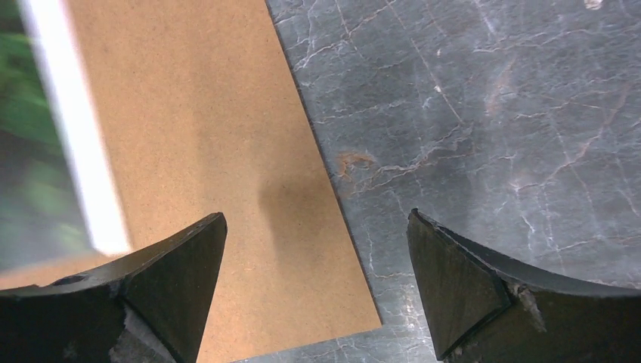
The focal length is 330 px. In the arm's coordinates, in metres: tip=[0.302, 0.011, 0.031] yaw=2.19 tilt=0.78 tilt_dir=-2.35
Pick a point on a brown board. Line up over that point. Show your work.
Brown board: at (212, 149)
Going straight down, the gripper lands at: (323, 209)
Gap right in the image ~ -0.061 m
Gap up in the image ~ 0.031 m
Image right, in the arm's axes = (cos(yaw), sin(yaw)) = (cos(2.19), sin(2.19)) = (-0.580, 0.814)
Image up, in the arm's axes = (-sin(yaw), cos(yaw)) = (-0.814, -0.580)
Move = gap right * image right + gap up * image up = -0.061 * (-0.580, 0.814) + 0.031 * (-0.814, -0.580) = (0.010, -0.068) m
Goal = tip + move = (0.302, 0.011) + (0.010, -0.068) = (0.312, -0.057) m
Length of the move = sqrt(0.010**2 + (-0.068)**2) = 0.069 m
Lined up before moving (within 0.02 m)? 0.069 >= 0.02, so no
